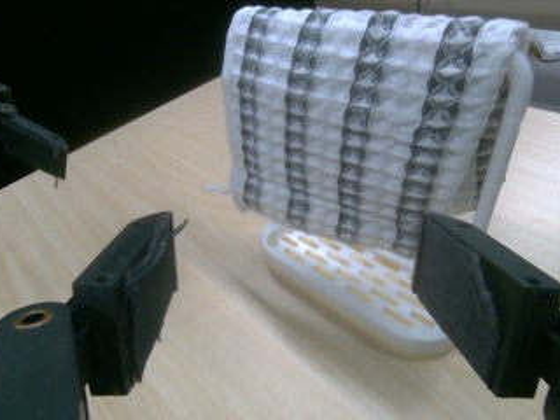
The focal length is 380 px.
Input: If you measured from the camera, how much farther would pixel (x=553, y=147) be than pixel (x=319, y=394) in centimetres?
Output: 15.1 cm
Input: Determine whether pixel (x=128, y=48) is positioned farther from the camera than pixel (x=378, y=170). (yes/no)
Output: Yes
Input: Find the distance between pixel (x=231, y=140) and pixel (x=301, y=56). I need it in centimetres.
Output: 7.8 cm
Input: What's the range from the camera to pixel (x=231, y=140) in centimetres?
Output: 24.4 cm
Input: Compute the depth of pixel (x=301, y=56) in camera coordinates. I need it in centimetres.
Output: 18.6 cm
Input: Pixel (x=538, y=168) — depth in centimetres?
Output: 37.5 cm
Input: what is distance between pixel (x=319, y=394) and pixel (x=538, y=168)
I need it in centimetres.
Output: 30.2 cm
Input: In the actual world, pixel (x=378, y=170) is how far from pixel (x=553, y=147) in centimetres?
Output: 30.9 cm
